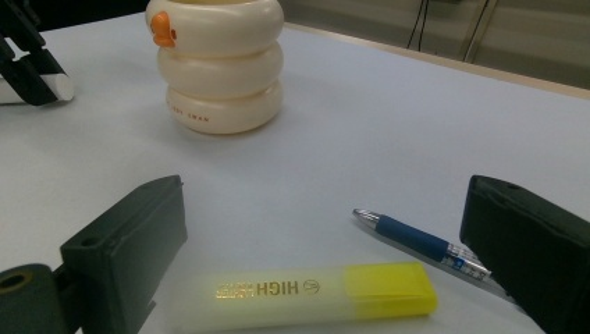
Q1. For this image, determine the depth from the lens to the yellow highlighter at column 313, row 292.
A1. 5.3 inches

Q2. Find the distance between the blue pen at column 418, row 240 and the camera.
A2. 6.5 inches

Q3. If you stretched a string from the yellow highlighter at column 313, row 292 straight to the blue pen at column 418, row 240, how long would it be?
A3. 2.7 inches

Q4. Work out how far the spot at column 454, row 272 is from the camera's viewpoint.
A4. 6.3 inches

